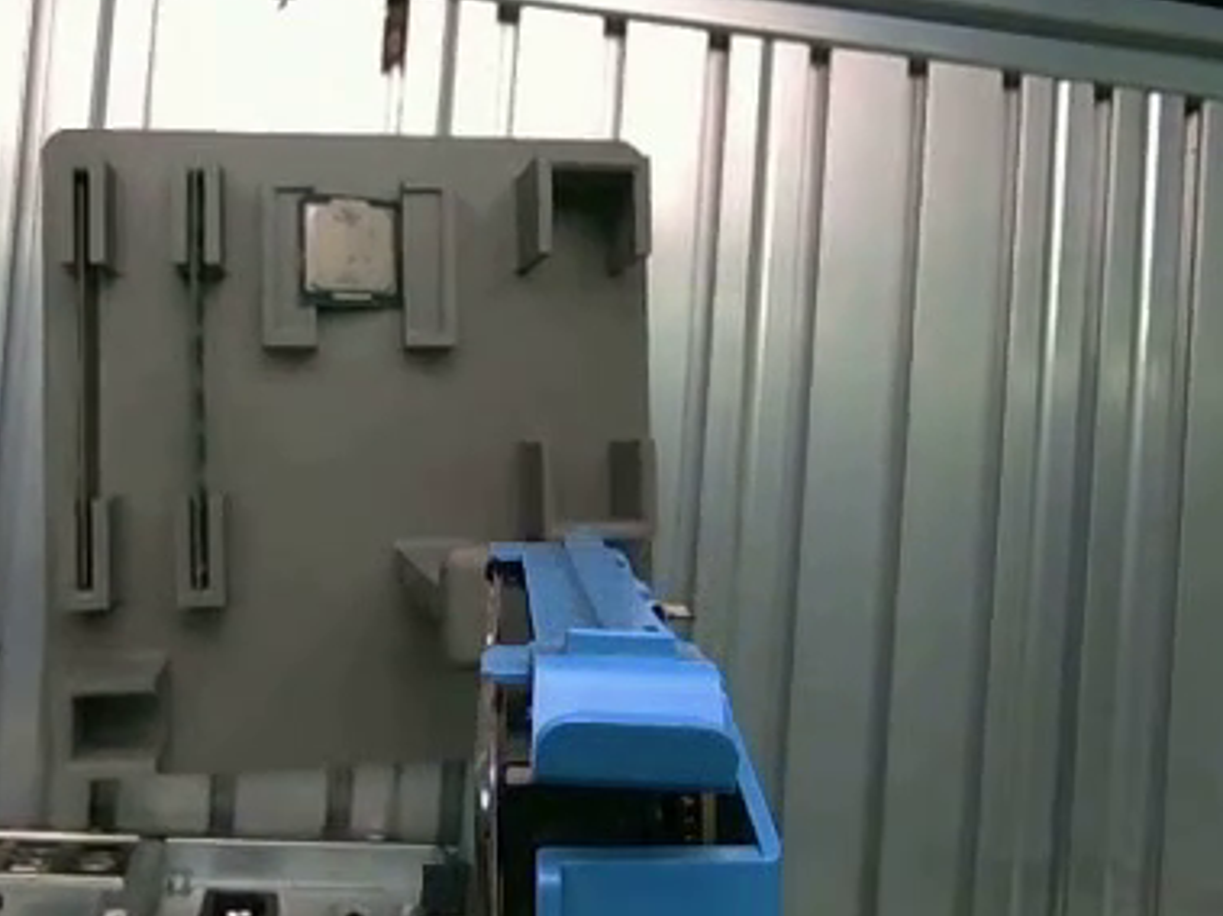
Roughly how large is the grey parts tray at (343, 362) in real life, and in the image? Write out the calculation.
True size ≈ 21.6 cm
Edge pixels: (350, 137), (350, 762)
Size in the image = 762 − 137 = 625 px
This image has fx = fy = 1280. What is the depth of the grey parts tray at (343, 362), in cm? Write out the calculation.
Distance from the camera = focal length × true size ÷ size in the image = 1280 × 21.6 ÷ 625 = 44.2 cm
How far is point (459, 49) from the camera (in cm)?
46.1
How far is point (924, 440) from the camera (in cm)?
48.8
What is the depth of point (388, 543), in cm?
44.2
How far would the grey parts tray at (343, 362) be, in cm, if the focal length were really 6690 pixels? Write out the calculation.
Distance from the camera = focal length × true size ÷ size in the image = 6690 × 21.6 ÷ 625 = 231.2 cm
